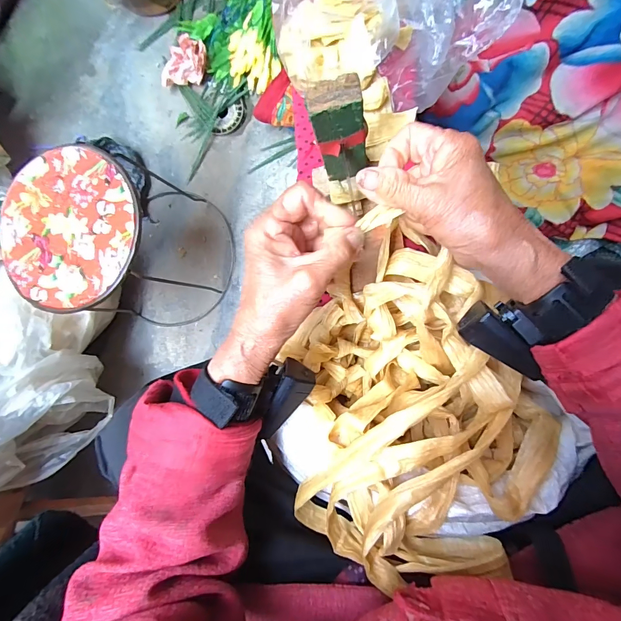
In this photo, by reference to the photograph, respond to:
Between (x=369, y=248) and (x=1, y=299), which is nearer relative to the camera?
(x=369, y=248)

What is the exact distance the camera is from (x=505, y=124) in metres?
0.496

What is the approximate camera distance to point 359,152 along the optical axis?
308mm

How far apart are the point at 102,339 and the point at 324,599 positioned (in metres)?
0.802

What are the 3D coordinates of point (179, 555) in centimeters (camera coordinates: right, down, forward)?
(-9.1, 17.1, 24.4)

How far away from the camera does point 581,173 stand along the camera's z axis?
48.6cm

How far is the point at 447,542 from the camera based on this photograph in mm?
323

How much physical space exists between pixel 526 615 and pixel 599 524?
0.155 m

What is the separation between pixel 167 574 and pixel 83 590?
0.058 m

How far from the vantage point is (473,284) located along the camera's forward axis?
0.303 m

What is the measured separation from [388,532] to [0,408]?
2.337 ft

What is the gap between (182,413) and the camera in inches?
9.93

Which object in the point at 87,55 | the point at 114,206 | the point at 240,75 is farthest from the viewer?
the point at 87,55

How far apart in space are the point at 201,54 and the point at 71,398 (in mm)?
811

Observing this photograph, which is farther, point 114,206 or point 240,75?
point 240,75

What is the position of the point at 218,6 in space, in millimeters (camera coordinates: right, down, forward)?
(-226, -744, 886)

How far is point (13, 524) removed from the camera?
0.640 m

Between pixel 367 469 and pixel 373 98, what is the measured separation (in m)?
0.339

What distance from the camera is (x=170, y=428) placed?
252mm

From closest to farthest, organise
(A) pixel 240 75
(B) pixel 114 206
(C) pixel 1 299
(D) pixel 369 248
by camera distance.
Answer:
(D) pixel 369 248
(B) pixel 114 206
(C) pixel 1 299
(A) pixel 240 75

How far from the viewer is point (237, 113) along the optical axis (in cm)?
88.0

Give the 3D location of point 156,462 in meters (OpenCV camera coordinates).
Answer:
(-0.110, 0.109, 0.253)

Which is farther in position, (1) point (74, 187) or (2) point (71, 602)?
(1) point (74, 187)
